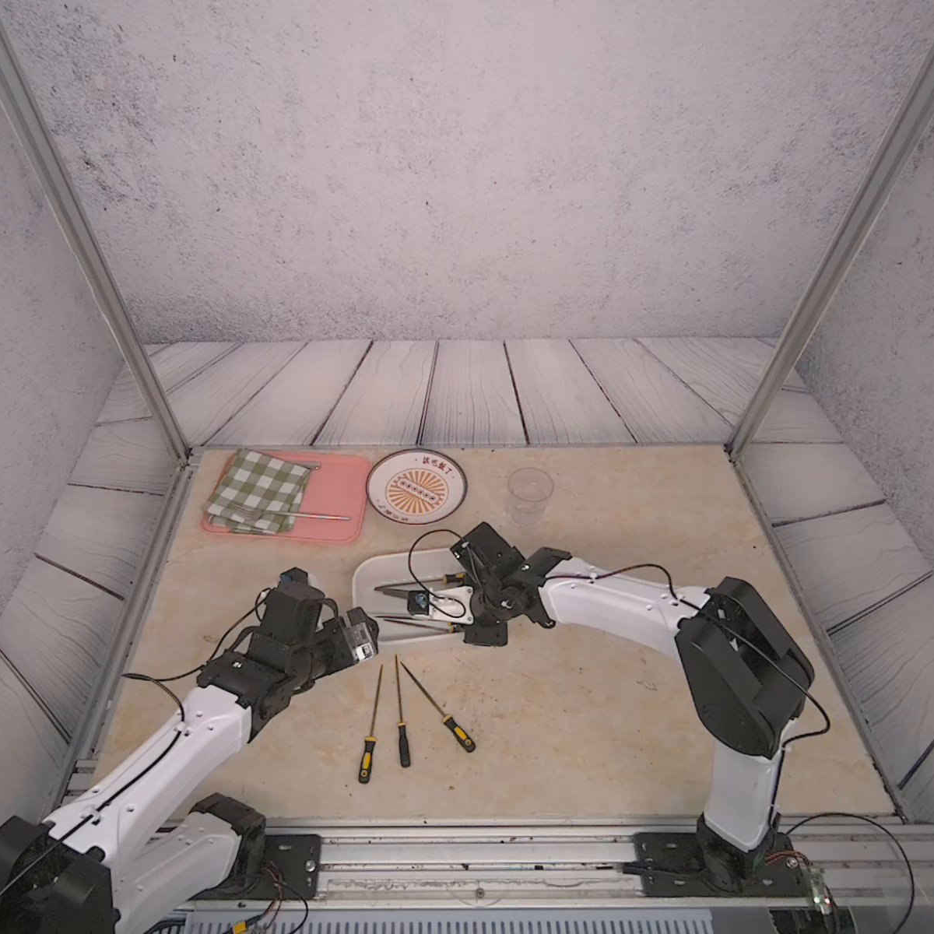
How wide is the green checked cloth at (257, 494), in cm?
18.0
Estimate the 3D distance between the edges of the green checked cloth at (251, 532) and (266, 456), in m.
0.171
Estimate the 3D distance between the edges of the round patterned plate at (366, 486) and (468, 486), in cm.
20.1
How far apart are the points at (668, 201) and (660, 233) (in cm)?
4.8
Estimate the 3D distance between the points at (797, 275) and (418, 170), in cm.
65.3
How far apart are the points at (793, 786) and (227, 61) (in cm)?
123.5
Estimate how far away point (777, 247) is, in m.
0.951
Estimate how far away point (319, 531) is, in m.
1.097
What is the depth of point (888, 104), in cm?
80.1
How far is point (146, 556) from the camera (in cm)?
112.0
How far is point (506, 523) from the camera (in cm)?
111.5
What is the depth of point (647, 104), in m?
0.801
